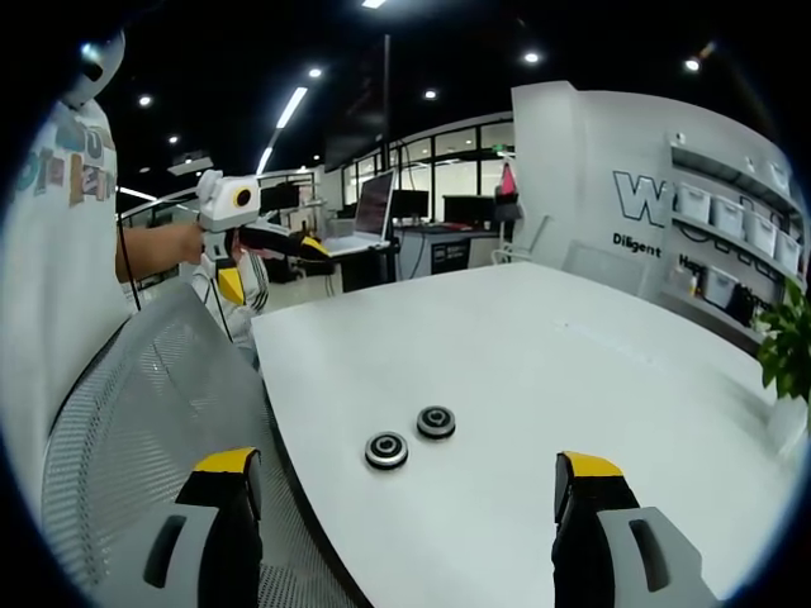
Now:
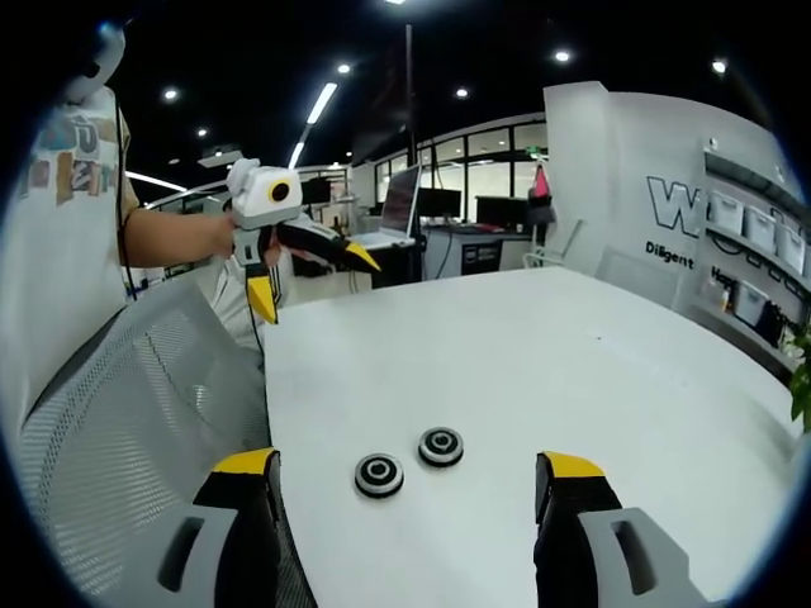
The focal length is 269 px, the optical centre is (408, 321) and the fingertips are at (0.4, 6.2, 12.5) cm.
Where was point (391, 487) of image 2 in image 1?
[398, 459]
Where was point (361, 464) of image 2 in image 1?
[371, 441]
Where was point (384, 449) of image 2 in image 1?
[389, 427]
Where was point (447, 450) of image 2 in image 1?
[442, 424]
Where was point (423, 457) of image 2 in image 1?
[422, 432]
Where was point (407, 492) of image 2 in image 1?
[411, 463]
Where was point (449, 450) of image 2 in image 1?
[443, 424]
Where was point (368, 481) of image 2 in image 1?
[377, 455]
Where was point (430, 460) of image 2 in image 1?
[427, 433]
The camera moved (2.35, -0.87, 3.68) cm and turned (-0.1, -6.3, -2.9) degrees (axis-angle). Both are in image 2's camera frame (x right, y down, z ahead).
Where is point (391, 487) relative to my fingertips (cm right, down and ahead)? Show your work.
Match in image 1: (398, 459)
Lens distortion: large, but it mostly cancels out here
With the camera's turn undone = (398, 459) rotated by (0.1, 6.3, 2.9) degrees = (421, 459)
Parallax in x = 421 - 391 = 30 px
Pixels from centre = 421 - 408 = 13 px
Depth = (focal length * move right - pixels from centre * move ahead) / parallax = (269 * 2.35 - 13 * 3.68) / 30 = (632.15 - 47.84) / 30 = 584.31 / 30 = 19.5 cm
Right of the camera ~ -1.5 cm
Down from the camera ~ 13.9 cm
From the fingertips = (right, down, depth) - fingertips = (-1.5, 13.9, 19.5) - (0.4, 6.2, 12.5) = (-1.9, 7.7, 7.0) cm
Would the fingertips close on that exact spot? no
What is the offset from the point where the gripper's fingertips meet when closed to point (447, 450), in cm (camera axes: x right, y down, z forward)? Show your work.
Match in image 1: (442, 424)
Lens distortion: too large to triangulate
Depth by eye ~ 22.6 cm
Right of the camera ~ 3.6 cm
Down from the camera ~ 11.9 cm
From the fingertips = (right, down, depth) - fingertips = (3.6, 11.9, 22.6) - (0.4, 6.2, 12.5) = (3.2, 5.7, 10.1) cm
Would the fingertips close on that exact spot? no
